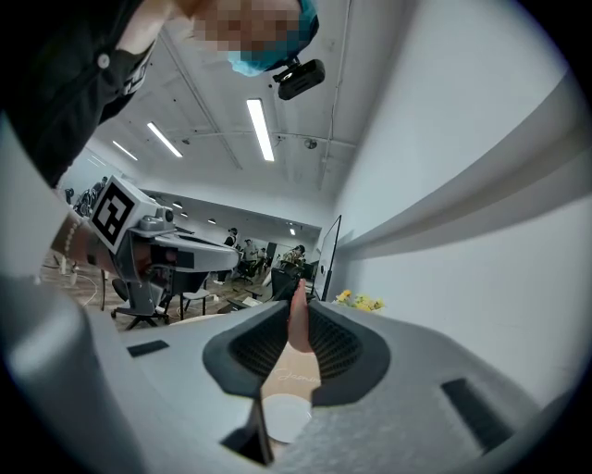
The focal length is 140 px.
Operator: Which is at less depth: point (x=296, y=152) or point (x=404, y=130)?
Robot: point (x=404, y=130)
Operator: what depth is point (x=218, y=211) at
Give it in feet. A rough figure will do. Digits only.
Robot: 17
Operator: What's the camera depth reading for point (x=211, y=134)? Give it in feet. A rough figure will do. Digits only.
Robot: 7
